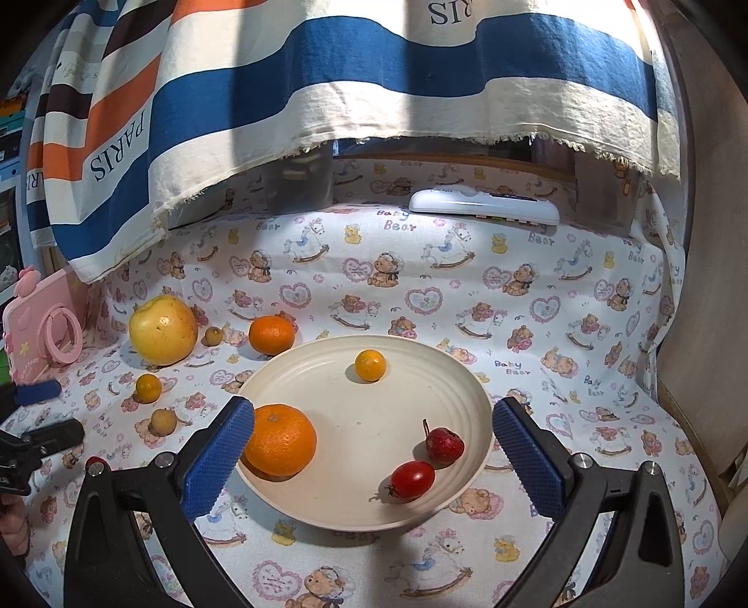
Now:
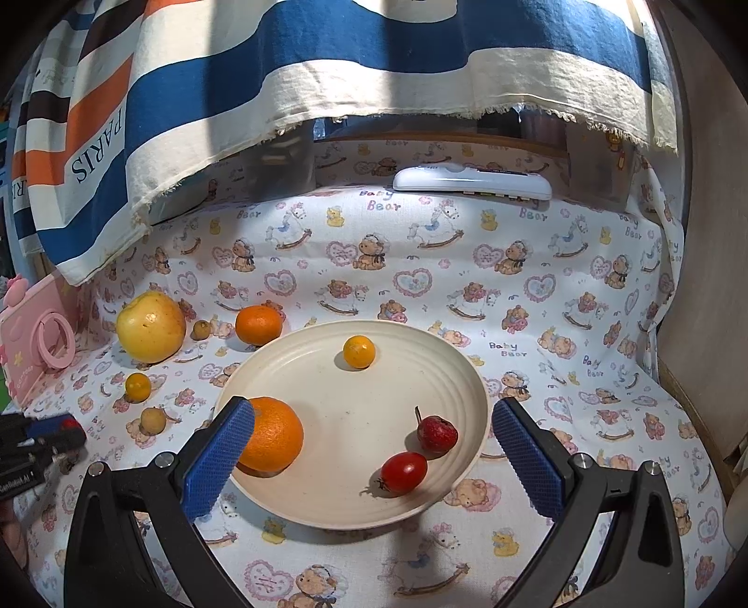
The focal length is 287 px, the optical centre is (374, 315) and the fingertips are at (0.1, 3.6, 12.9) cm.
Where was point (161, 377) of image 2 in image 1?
[171, 380]
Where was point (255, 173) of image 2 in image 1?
[276, 186]
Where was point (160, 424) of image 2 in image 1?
[170, 426]
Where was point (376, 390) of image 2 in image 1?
[386, 402]
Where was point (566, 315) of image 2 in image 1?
[569, 336]
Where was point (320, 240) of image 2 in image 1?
[337, 256]
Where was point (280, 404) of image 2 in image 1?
[295, 412]
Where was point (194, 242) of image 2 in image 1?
[211, 250]
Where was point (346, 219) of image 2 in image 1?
[363, 237]
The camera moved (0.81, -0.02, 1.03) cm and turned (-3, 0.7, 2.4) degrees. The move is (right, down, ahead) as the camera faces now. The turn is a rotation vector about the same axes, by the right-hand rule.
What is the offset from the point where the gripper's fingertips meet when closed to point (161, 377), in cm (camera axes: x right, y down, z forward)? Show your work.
Match in image 1: (171, 380)
Lens distortion: too large to triangulate
Estimated depth ≈ 24.4 cm
Right of the camera ≈ -23.2 cm
Down from the camera ≈ 6.7 cm
From the fingertips = (right, down, depth) - fingertips = (-23.2, 6.7, 24.4) - (0.1, 3.6, 12.9) = (-23.3, 3.1, 11.5) cm
Would closing now pinch that exact spot? no
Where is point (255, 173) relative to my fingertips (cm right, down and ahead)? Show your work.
Match in image 1: (276, 186)
Lens distortion: too large to triangulate
Estimated depth ≈ 25.0 cm
Right of the camera ≈ -12.1 cm
Down from the camera ≈ -14.5 cm
From the fingertips = (right, down, depth) - fingertips = (-12.1, -14.5, 25.0) - (0.1, 3.6, 12.9) = (-12.2, -18.1, 12.1) cm
Would closing now pinch that exact spot? no
